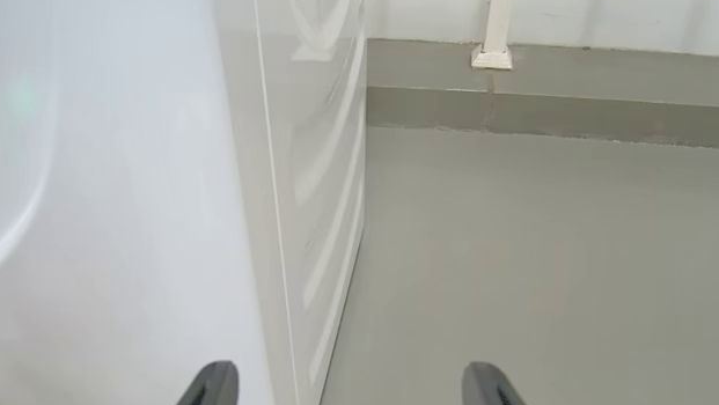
The spot at (391, 161) is how far from the spot at (226, 211) in cm? Reply in plain English. In the real scene, the spot at (226, 211) and the spot at (391, 161) are separated by 68 cm, point to point.
Distance from camera: which is greater, the spot at (252, 193) or the spot at (637, 65)? Reply in plain English. As for the spot at (252, 193) and the spot at (637, 65), the farther away is the spot at (637, 65).
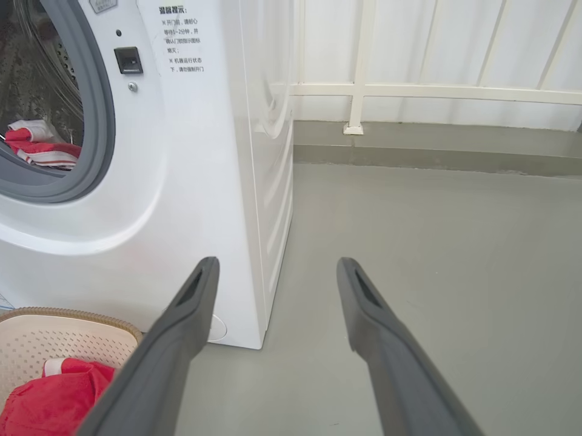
The white railing near (427, 91) is how far from the spot at (166, 108) in cm? Reply in plain English. In the real scene, the spot at (166, 108) and the white railing near (427, 91) are separated by 98 cm, point to point.
Distance from camera: which is greater, the spot at (435, 165) or the spot at (133, 248)? Reply in plain English. As for the spot at (435, 165) and the spot at (133, 248), the farther away is the spot at (435, 165).
